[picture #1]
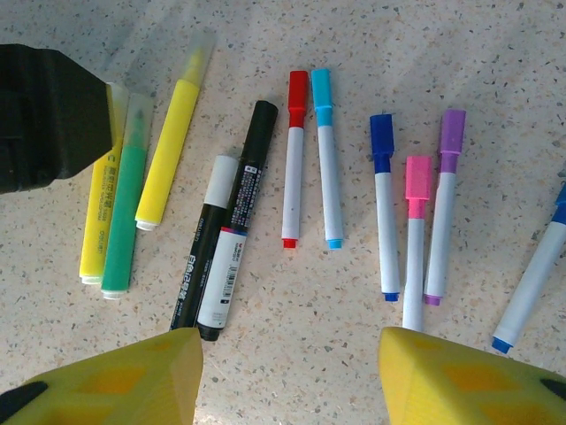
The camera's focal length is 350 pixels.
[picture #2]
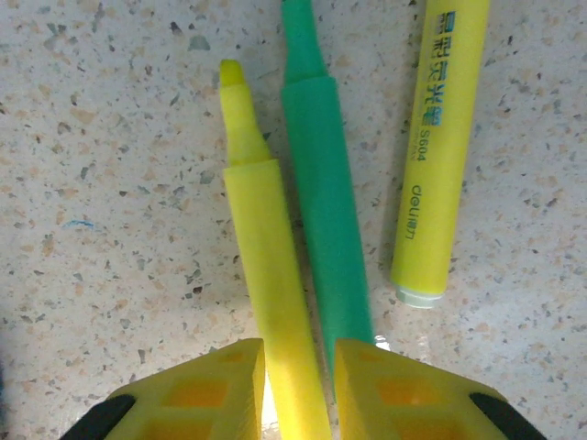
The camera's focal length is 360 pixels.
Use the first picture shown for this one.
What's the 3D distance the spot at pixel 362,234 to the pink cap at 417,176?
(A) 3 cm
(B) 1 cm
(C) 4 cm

C

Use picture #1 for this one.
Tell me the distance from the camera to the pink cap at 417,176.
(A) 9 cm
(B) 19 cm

B

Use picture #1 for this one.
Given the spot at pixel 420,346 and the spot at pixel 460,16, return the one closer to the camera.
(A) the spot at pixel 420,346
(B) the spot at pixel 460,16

A

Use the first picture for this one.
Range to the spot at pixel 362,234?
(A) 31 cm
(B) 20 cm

B

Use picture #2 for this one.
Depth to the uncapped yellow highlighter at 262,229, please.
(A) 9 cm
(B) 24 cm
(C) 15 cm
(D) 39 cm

A

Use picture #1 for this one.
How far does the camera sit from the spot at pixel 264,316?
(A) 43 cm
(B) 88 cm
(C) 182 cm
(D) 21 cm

D

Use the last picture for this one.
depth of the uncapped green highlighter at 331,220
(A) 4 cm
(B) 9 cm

B

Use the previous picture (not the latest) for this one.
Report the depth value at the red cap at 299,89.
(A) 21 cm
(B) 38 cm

A

